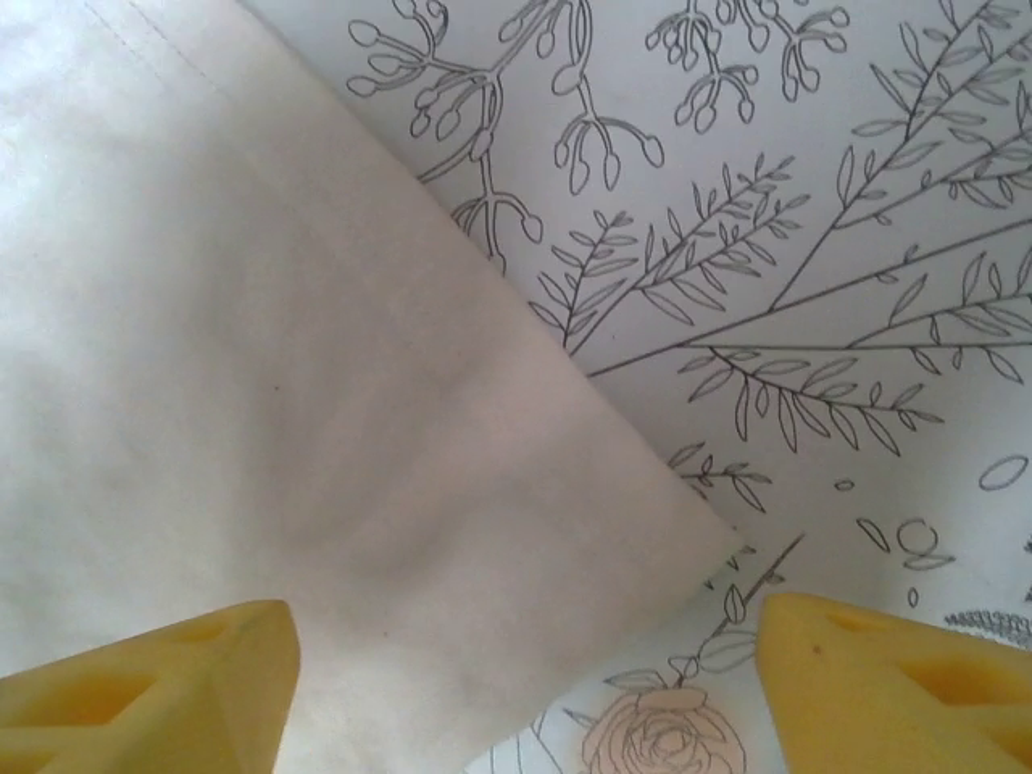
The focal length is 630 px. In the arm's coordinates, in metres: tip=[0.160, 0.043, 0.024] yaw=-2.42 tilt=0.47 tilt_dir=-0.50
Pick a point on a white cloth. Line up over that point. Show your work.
White cloth: at (278, 387)
Going straight down, the gripper lands at: (542, 595)
Gap right in the picture ≈ -0.047 m
Gap up in the picture ≈ 0.036 m
Picture right, in the arm's axes = (cos(yaw), sin(yaw)) = (cos(-2.42), sin(-2.42)) = (-0.751, -0.661)
Picture up, in the arm's axes = (-sin(yaw), cos(yaw)) = (0.661, -0.751)
Move = gap right * picture right + gap up * picture up = -0.047 * (-0.751, -0.661) + 0.036 * (0.661, -0.751) = (0.059, 0.004) m
New position = tip + move = (0.160, 0.043) + (0.059, 0.004) = (0.219, 0.047) m
Length of the move = sqrt(0.059^2 + 0.004^2) = 0.059 m
Already lined up (within 0.02 m)? 0.059 >= 0.02, so no
